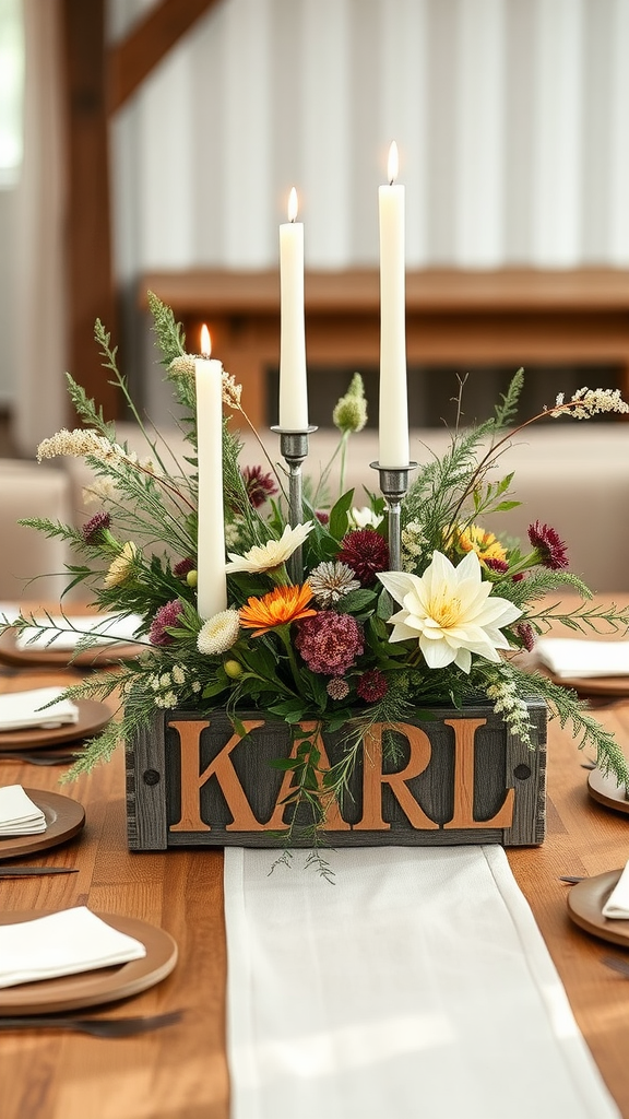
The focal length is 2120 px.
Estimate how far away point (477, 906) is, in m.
1.719
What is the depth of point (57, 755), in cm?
210.8
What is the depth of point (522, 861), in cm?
181.1
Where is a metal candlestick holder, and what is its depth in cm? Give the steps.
Pixel: (296, 485)
Endpoints: (294, 431), (297, 581)
Span in the image = √((297 - 294)² + (581 - 431)²) = 150 px
Real span ≈ 13.0 cm
Distance from the camera = focal length · real span / span in the image = 2120 · 13.0 / 150 = 183.7 cm
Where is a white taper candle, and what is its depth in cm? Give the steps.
Pixel: (392, 325)
Endpoints: (392, 143), (394, 468)
Span in the image = √((394 - 392)² + (468 - 143)²) = 325 px
Real span ≈ 26.7 cm
Distance from the camera = focal length · real span / span in the image = 2120 · 26.7 / 325 = 174.2 cm
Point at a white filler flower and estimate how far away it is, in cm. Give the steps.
Pixel: (449, 612)
Endpoints: (378, 576), (508, 643)
Span in the image = √((508 - 378)² + (643 - 576)²) = 146 px
Real span ≈ 12.1 cm
Distance from the camera = focal length · real span / span in the image = 2120 · 12.1 / 146 = 175.7 cm
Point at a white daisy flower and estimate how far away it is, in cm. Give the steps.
Pixel: (270, 551)
Endpoints: (227, 573), (313, 527)
Span in the image = √((313 - 227)² + (573 - 527)²) = 98 px
Real span ≈ 8.2 cm
Distance from the camera = focal length · real span / span in the image = 2120 · 8.2 / 98 = 177.4 cm
